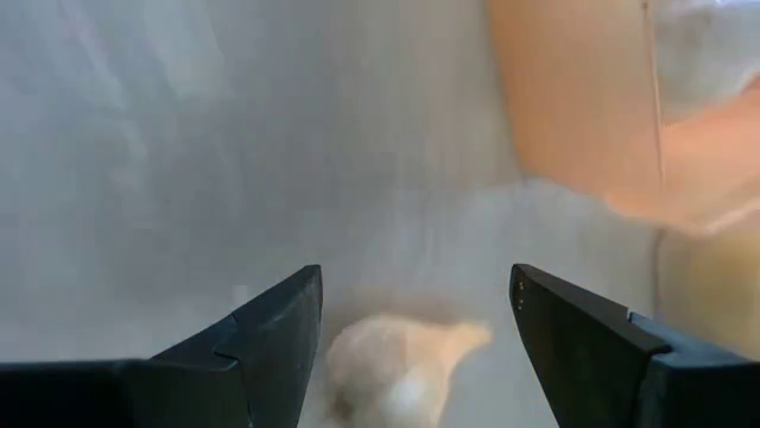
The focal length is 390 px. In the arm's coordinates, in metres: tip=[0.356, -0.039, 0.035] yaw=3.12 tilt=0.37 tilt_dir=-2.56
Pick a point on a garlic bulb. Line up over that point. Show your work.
Garlic bulb: at (398, 364)
Going straight down, the gripper lands at: (379, 245)
Gap right in the image: about 0.005 m
Gap up in the image: about -0.046 m
Image right, in the arm's axes = (cos(yaw), sin(yaw)) = (cos(3.12), sin(3.12)) = (-1.000, 0.022)
Image up, in the arm's axes = (-sin(yaw), cos(yaw)) = (-0.022, -1.000)
Move = gap right * image right + gap up * image up = 0.005 * (-1.000, 0.022) + (-0.046) * (-0.022, -1.000) = (-0.004, 0.046) m
New position = tip + move = (0.356, -0.039) + (-0.004, 0.046) = (0.352, 0.007) m
Length of the move = sqrt((-0.004)^2 + 0.046^2) = 0.046 m
Lined up before moving (within 0.02 m)? 0.046 >= 0.02, so no
